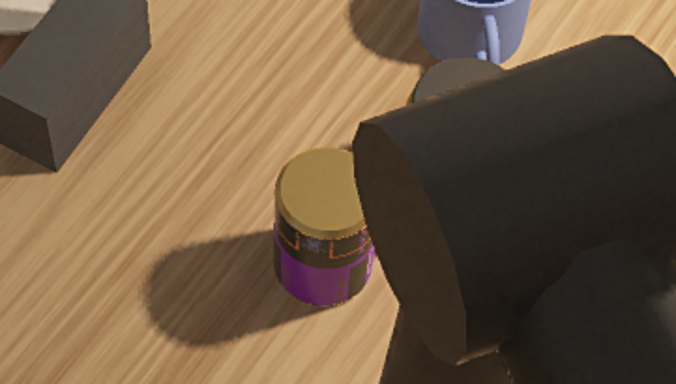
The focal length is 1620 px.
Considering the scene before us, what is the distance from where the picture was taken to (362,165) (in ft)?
1.90

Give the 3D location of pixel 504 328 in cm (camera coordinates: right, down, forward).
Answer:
(5.4, 4.5, 54.1)

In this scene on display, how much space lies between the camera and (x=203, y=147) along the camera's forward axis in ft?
4.18

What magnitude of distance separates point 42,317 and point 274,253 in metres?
0.18

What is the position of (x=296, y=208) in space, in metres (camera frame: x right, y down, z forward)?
(-0.028, 0.012, 1.121)

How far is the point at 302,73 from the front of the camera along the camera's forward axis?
1.31 meters

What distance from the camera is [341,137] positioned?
1.28m

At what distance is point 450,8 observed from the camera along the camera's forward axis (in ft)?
4.14

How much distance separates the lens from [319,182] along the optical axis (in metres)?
1.13

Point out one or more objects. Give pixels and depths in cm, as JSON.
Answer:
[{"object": "block", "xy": [70, 66], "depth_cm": 121.2}, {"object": "can", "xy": [321, 229], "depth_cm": 111.4}]

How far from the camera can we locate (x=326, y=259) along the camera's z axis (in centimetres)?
114.0

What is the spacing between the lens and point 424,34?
1.32 metres
